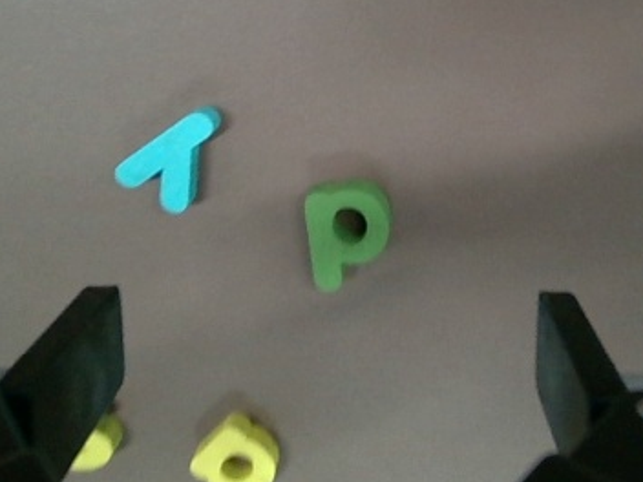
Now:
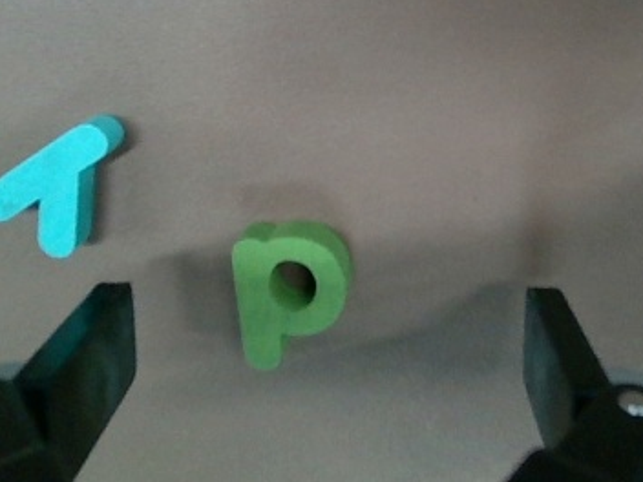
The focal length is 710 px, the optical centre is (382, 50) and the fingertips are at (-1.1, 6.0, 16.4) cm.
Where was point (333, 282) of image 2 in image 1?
[379, 223]
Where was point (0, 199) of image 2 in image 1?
[132, 171]
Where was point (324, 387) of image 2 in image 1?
[374, 303]
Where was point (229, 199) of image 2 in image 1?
[300, 165]
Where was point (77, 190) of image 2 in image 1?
[189, 162]
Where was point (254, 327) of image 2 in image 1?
[321, 259]
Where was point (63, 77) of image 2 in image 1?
[175, 79]
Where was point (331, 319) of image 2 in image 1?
[378, 250]
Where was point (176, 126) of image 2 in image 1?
[260, 112]
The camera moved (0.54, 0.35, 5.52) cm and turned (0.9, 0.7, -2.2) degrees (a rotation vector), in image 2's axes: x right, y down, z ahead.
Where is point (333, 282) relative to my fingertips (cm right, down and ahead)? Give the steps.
Match in image 1: (379, 223)
Lens distortion: small
With the camera's turn undone = (379, 223) rotated by (-0.9, -0.7, 2.2) degrees = (363, 234)
Parallax in y = 234 − 282 = -48 px
Pixels from centre = 234 − 50 = 184 px
Depth = (focal length × move down − pixels from centre × move ahead) ÷ parallax = (710 × 0.35 − 184 × 5.52) ÷ (-48) = (248.5 − 1015.68) ÷ (-48) = -767.18 ÷ (-48) = 16.0 cm
Right of the camera = (x − centre x) × depth ÷ focal length = (333 − 382) × 16.0 ÷ 710 = -1.1 cm
Down from the camera = (y − centre y) × depth ÷ focal length = (282 − 50) × 16.0 ÷ 710 = 5.2 cm
Offset = (right, down, depth) − fingertips = (-1.1, 5.2, 16.0) − (-1.1, 6.0, 16.4) = (0.0, -0.8, -0.4) cm
Would closing now pinch that exact spot? yes
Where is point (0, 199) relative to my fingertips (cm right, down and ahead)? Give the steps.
Match in image 1: (132, 171)
Lens distortion: small
With the camera's turn undone = (132, 171) rotated by (-0.9, -0.7, 2.2) degrees = (117, 173)
Parallax in x = 117 − 0 = 117 px
Pixels from centre = 117 − 382 = -265 px
Depth = (focal length × move right − pixels from centre × move ahead) ÷ parallax = (710 × 0.54 − (-265) × 5.52) ÷ 117 = (383.4 − (-1462.8)) ÷ 117 = 1846.2 ÷ 117 = 15.8 cm
Right of the camera = (x − centre x) × depth ÷ focal length = (0 − 382) × 15.8 ÷ 710 = -8.5 cm
Down from the camera = (y − centre y) × depth ÷ focal length = (199 − 50) × 15.8 ÷ 710 = 3.3 cm
Offset = (right, down, depth) − fingertips = (-8.5, 3.3, 15.8) − (-1.1, 6.0, 16.4) = (-7.4, -2.7, -0.6) cm
Would closing now pinch that exact spot? no
